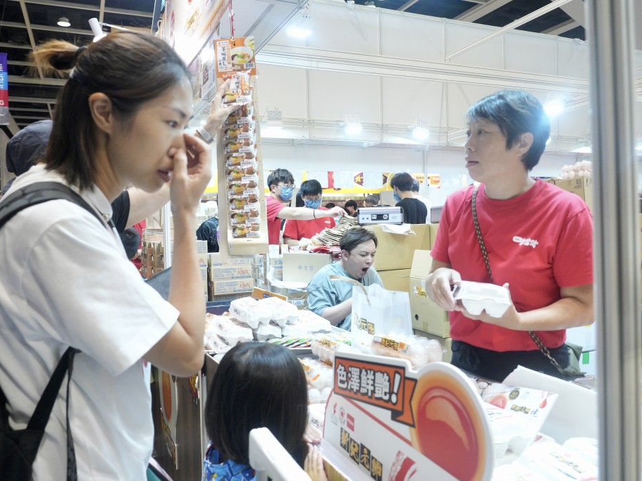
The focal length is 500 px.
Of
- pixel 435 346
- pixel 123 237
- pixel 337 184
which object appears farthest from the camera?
pixel 337 184

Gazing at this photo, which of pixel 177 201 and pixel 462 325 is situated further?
pixel 462 325

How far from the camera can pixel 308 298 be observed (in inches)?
133

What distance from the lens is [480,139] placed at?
167cm

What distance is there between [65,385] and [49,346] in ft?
0.24

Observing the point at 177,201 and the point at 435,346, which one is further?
the point at 435,346

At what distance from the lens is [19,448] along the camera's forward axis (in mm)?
830

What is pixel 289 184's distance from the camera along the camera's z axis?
3943 mm

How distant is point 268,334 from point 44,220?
1631mm

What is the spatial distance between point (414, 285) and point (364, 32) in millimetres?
6724

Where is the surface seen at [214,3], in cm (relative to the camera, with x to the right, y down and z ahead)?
(-42, -93, 196)

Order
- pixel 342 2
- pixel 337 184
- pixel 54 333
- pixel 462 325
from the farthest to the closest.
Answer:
pixel 337 184
pixel 342 2
pixel 462 325
pixel 54 333

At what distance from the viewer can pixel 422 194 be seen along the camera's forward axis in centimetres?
1176

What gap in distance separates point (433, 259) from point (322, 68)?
6720 millimetres

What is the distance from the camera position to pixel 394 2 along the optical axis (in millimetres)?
10421

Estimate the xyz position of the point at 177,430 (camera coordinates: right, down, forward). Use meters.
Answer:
(-0.81, 1.07, 2.79)

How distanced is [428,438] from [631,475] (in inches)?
14.3

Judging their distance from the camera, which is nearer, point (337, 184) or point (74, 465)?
point (74, 465)

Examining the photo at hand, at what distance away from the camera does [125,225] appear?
5.70ft

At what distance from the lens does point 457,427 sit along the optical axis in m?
0.77

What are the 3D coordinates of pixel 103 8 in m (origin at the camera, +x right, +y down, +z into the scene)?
(-3.52, -3.77, 8.04)

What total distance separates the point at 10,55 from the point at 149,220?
8.55m

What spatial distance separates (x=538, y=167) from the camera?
12149 mm
